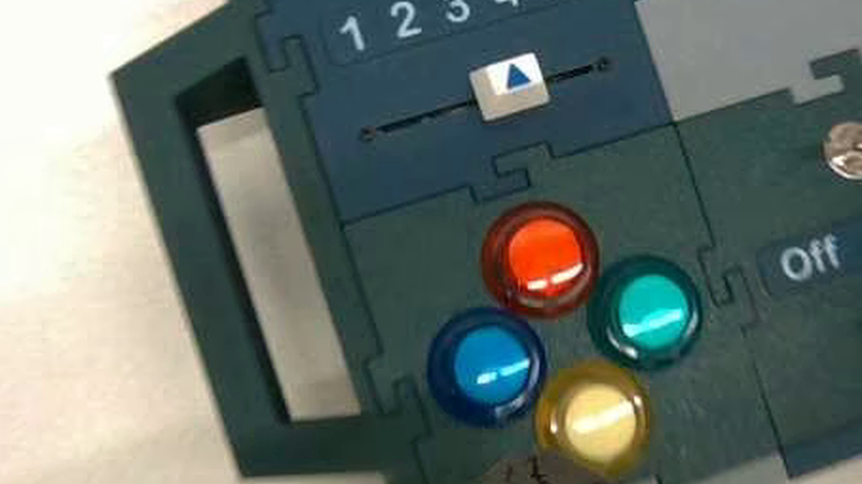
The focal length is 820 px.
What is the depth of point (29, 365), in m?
0.301
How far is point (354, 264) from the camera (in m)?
0.220
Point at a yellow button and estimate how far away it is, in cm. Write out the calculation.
Position in the image: (599, 416)
Opposite edges: (545, 391), (648, 438)
Size in the image = √((648 − 545)² + (438 − 391)²) = 113 px
Physical size ≈ 3.1 cm
Depth = focal length × physical size / size in the image = 820 × 3.1 / 113 = 22.5 cm
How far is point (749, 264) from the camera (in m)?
0.229
